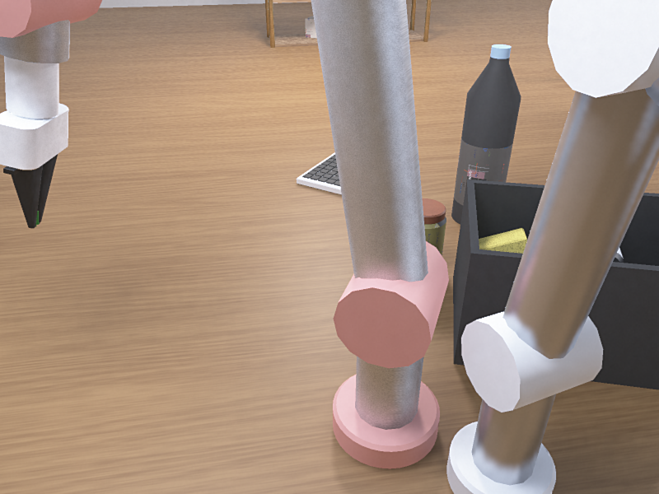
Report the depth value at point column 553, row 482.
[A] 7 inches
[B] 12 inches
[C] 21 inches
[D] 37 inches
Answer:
C
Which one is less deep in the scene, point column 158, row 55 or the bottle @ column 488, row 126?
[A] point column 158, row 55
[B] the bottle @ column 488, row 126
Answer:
B
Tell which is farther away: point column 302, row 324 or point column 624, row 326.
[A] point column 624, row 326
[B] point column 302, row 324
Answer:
B
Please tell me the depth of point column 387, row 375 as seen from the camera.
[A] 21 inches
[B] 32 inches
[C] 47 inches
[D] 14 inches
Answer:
A
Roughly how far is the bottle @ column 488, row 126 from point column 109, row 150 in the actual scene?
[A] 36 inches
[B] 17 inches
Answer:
A
